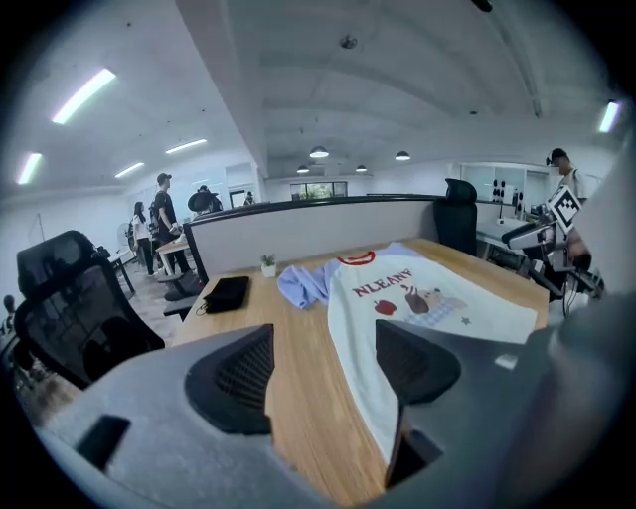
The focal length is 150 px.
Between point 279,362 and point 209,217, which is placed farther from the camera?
point 209,217

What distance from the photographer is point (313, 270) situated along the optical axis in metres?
0.581

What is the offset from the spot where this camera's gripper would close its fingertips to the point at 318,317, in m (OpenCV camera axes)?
(-0.021, 0.113, 0.245)

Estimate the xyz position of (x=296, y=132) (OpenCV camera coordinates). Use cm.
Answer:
(-87.6, -381.5, 405.9)

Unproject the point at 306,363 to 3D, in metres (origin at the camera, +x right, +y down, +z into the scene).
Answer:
(-0.033, 0.212, 0.243)

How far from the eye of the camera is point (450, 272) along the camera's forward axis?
0.442 metres

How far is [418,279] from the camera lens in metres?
0.456

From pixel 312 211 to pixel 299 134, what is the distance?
5129 mm

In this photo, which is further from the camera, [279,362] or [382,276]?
[382,276]

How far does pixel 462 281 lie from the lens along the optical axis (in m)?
0.392

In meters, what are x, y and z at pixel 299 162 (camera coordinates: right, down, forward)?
(-1.044, -3.824, 5.886)

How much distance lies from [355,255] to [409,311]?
39.1cm

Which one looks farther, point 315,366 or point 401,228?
point 401,228

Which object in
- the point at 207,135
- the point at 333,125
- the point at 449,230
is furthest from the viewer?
the point at 333,125

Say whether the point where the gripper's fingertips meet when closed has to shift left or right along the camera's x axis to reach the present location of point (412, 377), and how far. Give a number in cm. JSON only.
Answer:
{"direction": "right", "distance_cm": 3.2}

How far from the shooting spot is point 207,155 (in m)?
3.438

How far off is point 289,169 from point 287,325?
6835mm

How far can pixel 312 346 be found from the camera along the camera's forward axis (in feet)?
0.914

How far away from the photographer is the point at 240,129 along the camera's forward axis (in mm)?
1680

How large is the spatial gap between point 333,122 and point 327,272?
510.3cm

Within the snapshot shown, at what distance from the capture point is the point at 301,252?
2.321 ft

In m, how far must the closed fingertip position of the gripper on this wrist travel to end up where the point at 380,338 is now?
0.038

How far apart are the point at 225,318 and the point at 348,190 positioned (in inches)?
282.76

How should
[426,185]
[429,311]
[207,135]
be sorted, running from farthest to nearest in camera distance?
[426,185] → [207,135] → [429,311]

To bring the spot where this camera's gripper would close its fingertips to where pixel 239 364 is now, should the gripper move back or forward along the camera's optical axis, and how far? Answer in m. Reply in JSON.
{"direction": "back", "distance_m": 0.059}

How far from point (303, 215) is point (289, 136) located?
5213 mm

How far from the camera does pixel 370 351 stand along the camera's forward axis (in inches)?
10.01
